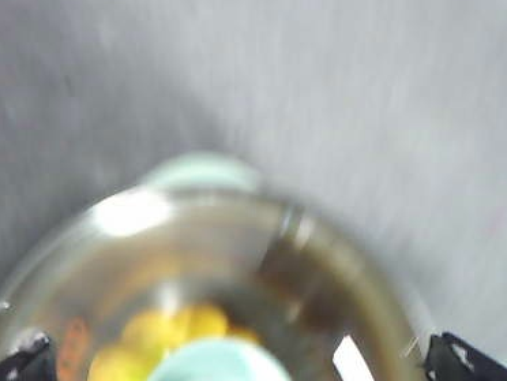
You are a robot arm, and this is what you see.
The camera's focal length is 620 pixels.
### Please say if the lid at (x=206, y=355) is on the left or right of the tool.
left

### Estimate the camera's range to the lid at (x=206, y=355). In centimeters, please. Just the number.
18.8

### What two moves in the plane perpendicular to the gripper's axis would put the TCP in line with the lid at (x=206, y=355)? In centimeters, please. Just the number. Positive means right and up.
-1.3, -3.7

